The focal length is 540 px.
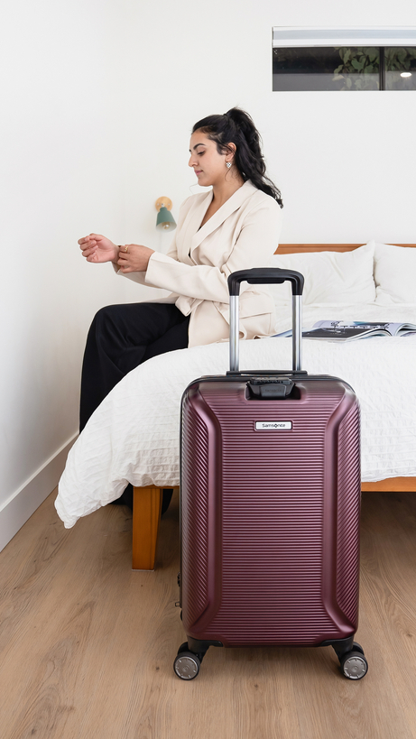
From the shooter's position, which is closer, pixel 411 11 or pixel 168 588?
pixel 168 588

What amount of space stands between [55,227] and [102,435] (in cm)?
108

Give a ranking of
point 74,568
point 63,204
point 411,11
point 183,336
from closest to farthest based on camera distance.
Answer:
point 74,568
point 183,336
point 63,204
point 411,11

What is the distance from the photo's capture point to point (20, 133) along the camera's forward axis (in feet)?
5.43

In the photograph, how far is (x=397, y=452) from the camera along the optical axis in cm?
125

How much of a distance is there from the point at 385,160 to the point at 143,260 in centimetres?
218

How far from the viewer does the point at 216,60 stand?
10.2 feet

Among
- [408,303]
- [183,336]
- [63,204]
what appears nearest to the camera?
[183,336]

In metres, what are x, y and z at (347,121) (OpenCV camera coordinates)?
(0.82, -1.45, 3.12)

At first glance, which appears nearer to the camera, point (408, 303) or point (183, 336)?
point (183, 336)

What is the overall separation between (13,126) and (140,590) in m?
1.36

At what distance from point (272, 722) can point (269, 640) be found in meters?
0.12

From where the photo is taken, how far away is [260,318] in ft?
5.36

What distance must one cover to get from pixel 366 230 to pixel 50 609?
2704 mm

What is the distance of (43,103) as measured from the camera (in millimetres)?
1866

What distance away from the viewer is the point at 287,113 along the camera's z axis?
313cm

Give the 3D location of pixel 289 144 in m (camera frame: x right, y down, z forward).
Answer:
(0.48, -1.32, 3.14)

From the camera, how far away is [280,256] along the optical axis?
276 centimetres

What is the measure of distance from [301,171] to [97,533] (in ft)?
7.99

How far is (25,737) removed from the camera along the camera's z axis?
33.9 inches

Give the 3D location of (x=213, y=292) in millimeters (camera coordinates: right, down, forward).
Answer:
(16, -225, 1569)

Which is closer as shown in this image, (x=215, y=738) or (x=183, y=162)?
(x=215, y=738)

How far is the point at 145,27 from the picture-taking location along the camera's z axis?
312cm
